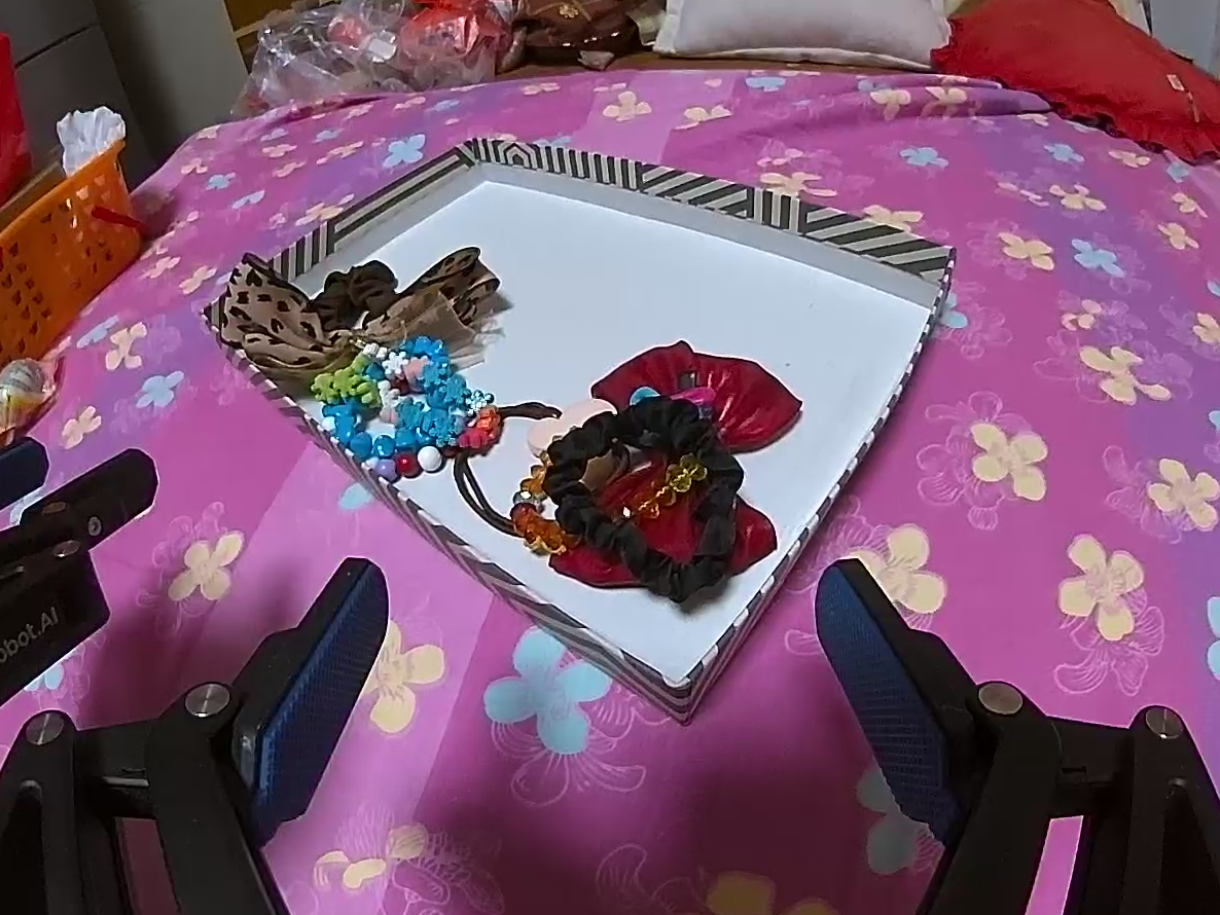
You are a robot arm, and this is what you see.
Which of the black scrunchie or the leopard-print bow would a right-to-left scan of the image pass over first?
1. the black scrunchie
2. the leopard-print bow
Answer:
1
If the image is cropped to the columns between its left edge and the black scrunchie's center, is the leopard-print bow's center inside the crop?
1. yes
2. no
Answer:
1
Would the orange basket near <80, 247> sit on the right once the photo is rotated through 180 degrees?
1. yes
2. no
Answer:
1
